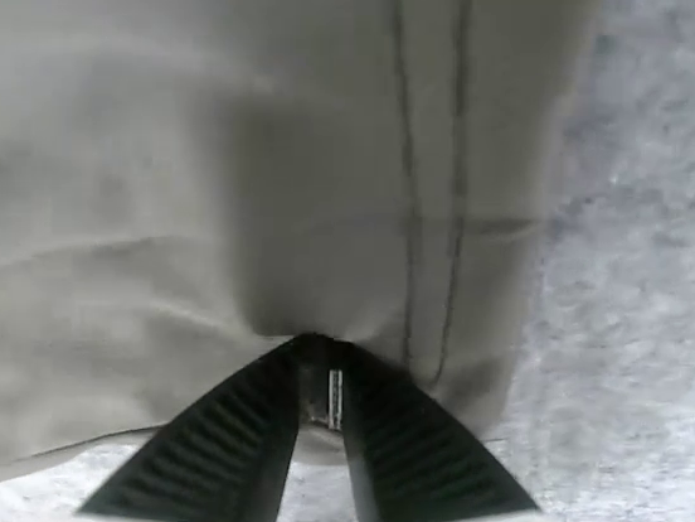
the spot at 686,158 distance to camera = 10 cm
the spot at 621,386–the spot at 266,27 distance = 11 cm
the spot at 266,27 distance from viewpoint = 8 cm
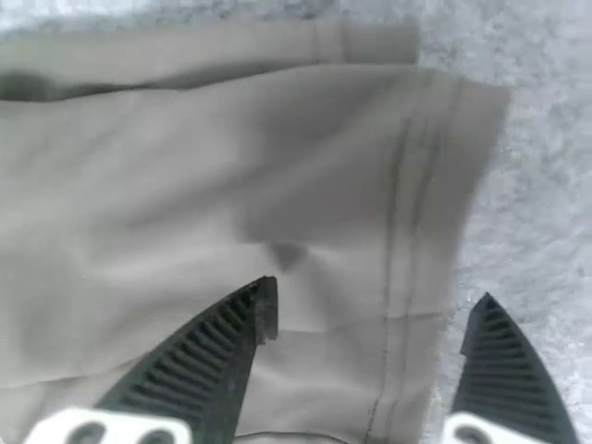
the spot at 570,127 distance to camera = 13 cm
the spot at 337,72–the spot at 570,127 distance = 8 cm
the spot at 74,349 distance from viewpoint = 14 cm
